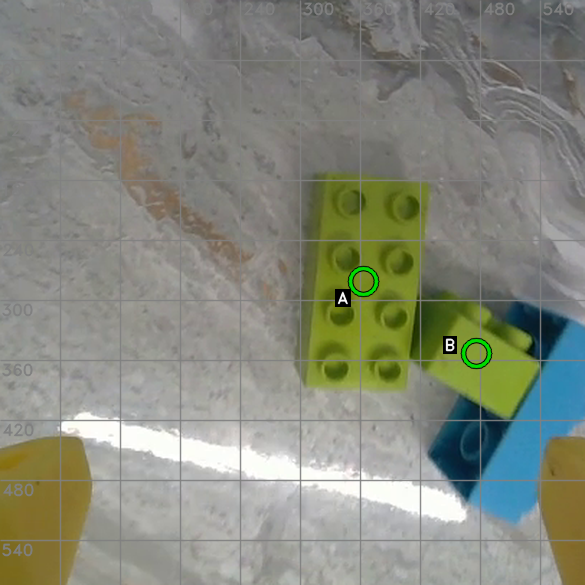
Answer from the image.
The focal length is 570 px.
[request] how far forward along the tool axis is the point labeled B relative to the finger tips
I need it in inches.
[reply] 2.6 inches
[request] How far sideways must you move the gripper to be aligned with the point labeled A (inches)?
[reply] Right: 0.6 inches
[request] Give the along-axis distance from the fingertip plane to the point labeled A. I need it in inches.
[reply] 3.1 inches
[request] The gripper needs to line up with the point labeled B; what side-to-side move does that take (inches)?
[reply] Right: 1.8 inches
